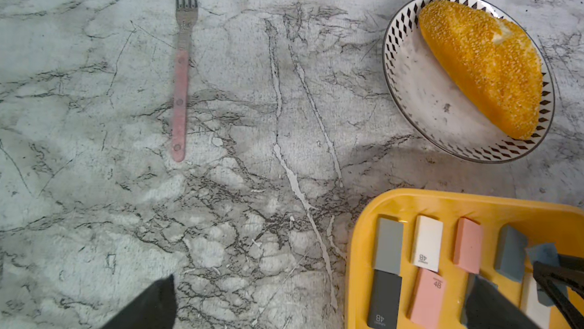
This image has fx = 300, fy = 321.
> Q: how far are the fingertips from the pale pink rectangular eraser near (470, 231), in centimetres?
The gap from the gripper tips to the pale pink rectangular eraser near (470, 231) is around 25.4 cm.
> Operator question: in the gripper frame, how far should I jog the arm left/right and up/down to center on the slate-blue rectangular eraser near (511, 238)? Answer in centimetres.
The alignment correction needed for the slate-blue rectangular eraser near (511, 238) in gripper coordinates is 19.6 cm to the right and 14.1 cm down.
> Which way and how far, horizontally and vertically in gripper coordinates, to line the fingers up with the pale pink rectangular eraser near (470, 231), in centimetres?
To center the pale pink rectangular eraser near (470, 231) on the tool axis, the gripper moves 15.2 cm to the right and 13.2 cm down.
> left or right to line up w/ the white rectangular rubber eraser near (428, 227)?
In the photo, the white rectangular rubber eraser near (428, 227) is found to the right of the gripper.
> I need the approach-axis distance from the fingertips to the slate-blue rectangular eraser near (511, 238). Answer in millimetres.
The forward distance from the fingertips along the gripper's axis to the slate-blue rectangular eraser near (511, 238) is 156 mm.
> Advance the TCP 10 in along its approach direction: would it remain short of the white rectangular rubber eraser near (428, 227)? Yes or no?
no
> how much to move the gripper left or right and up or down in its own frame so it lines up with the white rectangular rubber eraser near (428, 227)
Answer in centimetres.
To line the gripper up with the white rectangular rubber eraser near (428, 227) in its own frame, it should move 11.0 cm to the right and 12.6 cm down.
